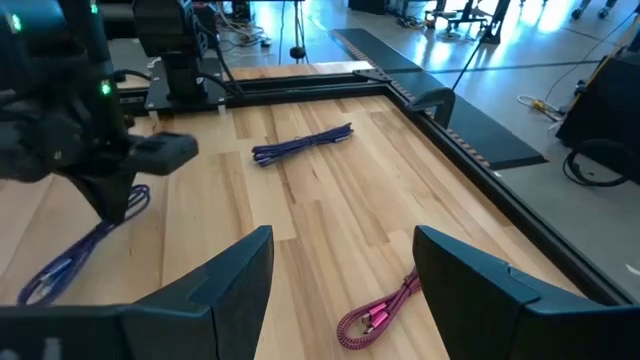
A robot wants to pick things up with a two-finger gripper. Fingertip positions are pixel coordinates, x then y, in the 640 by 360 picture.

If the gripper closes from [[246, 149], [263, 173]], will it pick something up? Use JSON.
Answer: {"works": false, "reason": "slips"}

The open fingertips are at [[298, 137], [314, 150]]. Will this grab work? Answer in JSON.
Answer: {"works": true}

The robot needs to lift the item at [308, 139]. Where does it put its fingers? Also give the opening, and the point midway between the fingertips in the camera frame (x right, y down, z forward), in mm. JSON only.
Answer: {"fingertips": [[307, 131], [330, 151]], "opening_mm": 60, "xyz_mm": [2, -61, 486]}

